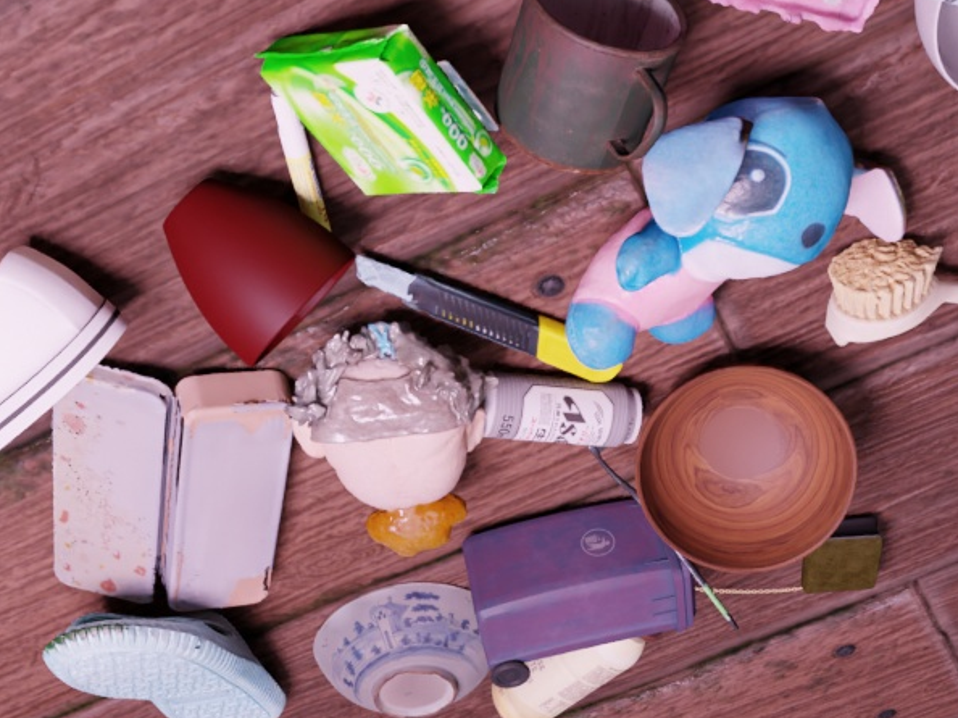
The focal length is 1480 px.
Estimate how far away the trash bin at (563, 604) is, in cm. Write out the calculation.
Edges: (478, 627), (684, 561)
True size parallel to the image plane ≈ 15.9 cm
Size in pixels = sqrt((684 - 478)^2 + (627 - 561)^2) = 216 px
Distance = focal length * true size / size in pixels = 1480 * 15.9 / 216 = 108.9 cm
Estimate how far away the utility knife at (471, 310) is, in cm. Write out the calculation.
Edges: (354, 261), (620, 370)
True size parallel to the image plane ≈ 18.0 cm
Size in pixels = sqrt((620 - 354)^2 + (370 - 261)^2) = 287 px
Distance = focal length * true size / size in pixels = 1480 * 18.0 / 287 = 92.8 cm
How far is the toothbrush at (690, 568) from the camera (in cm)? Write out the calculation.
Edges: (593, 447), (738, 627)
True size parallel to the image plane ≈ 16.0 cm
Size in pixels = sqrt((738 - 593)^2 + (627 - 447)^2) = 231 px
Distance = focal length * true size / size in pixels = 1480 * 16.0 / 231 = 102.5 cm
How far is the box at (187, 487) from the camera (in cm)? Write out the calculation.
Edges: (188, 376), (188, 609)
True size parallel to the image plane ≈ 15.6 cm
Size in pixels = 609 - 376 = 233 px
Distance = focal length * true size / size in pixels = 1480 * 15.6 / 233 = 99.1 cm
